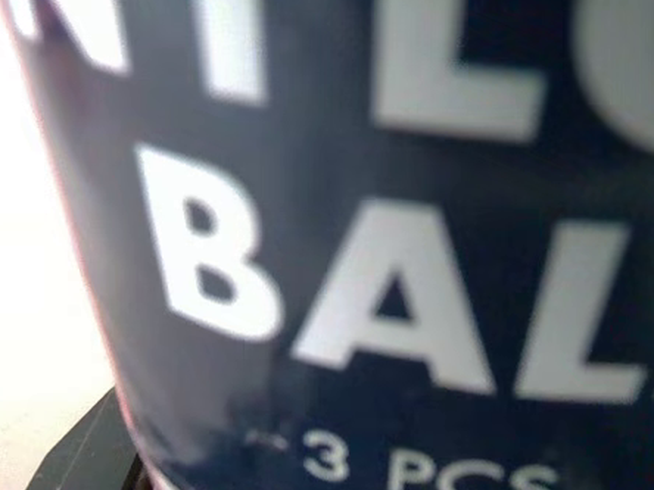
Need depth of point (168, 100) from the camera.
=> 4.0 centimeters
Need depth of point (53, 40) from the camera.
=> 4.3 centimeters
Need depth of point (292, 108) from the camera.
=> 3.7 centimeters
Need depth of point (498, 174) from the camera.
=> 3.5 centimeters
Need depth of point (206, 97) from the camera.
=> 3.8 centimeters
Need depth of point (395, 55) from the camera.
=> 3.4 centimeters
